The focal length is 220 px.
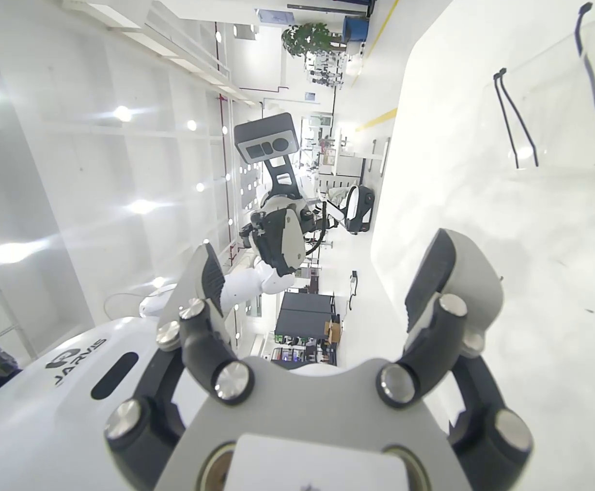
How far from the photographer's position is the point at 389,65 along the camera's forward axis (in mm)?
2587

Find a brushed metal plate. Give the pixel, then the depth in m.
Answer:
(317, 405), 0.060 m

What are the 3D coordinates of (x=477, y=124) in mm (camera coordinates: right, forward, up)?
(240, 255, 161)

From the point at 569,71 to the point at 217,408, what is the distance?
0.326 meters

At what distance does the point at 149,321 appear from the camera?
1.581ft

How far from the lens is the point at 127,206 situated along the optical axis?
4.452 meters

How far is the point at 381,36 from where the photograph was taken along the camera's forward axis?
2937 millimetres

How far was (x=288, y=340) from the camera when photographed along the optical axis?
206.65 inches

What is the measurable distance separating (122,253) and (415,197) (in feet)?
17.604

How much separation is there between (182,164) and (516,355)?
644.5 centimetres

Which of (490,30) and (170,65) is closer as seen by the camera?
(490,30)

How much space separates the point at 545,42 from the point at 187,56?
6.492 m

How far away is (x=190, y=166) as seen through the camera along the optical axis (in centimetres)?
565.9

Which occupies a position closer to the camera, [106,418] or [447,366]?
[447,366]

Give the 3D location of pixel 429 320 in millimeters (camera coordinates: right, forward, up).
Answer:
(42, 67, -24)

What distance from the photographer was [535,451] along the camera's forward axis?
172mm

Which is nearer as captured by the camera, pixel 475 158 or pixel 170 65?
pixel 475 158

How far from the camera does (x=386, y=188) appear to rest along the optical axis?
1.938ft
